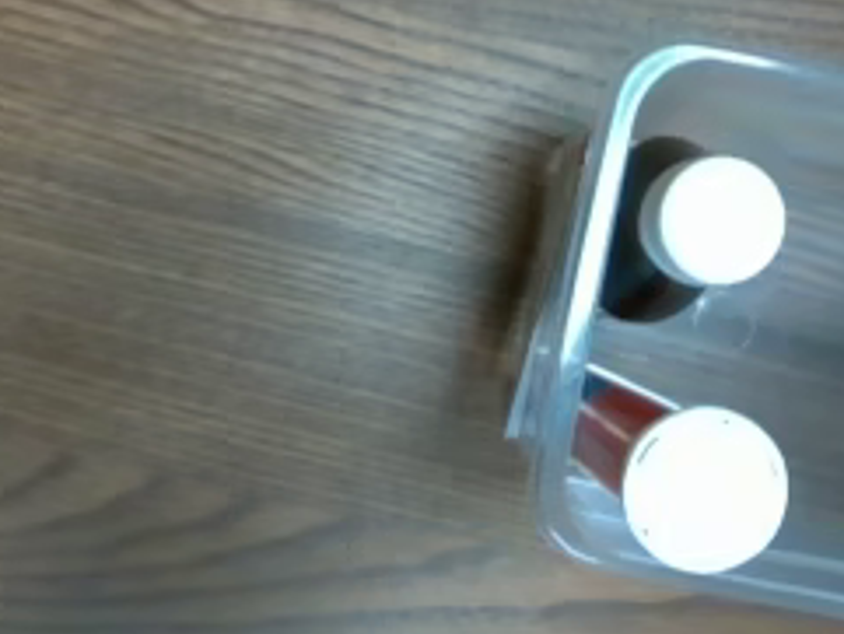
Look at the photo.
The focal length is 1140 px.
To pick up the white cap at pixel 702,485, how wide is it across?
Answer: Approximately 3.4 cm
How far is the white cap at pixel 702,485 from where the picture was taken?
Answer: Approximately 23.1 cm
